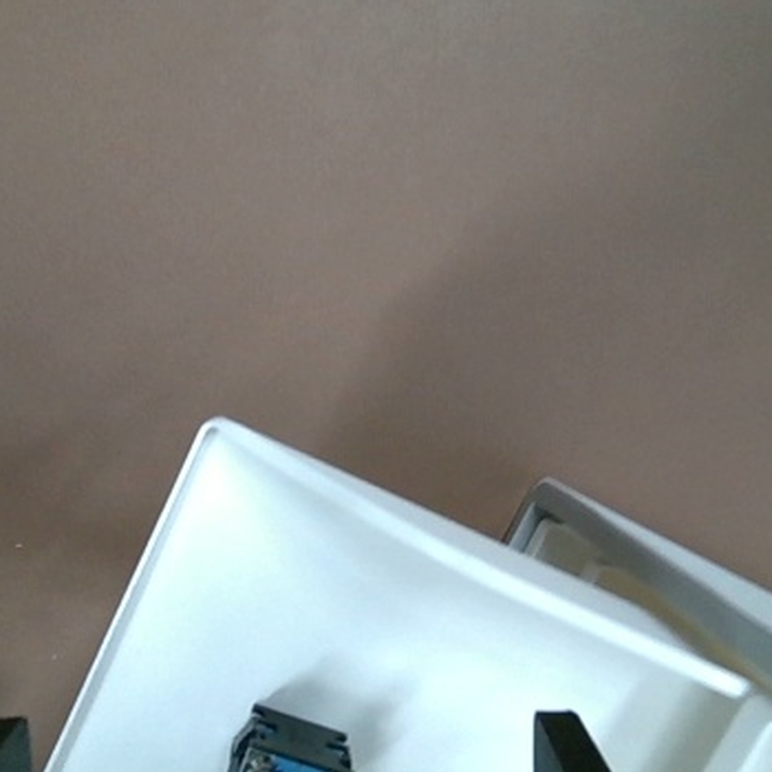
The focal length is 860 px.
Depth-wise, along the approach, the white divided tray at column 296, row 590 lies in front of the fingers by 3.9 in.
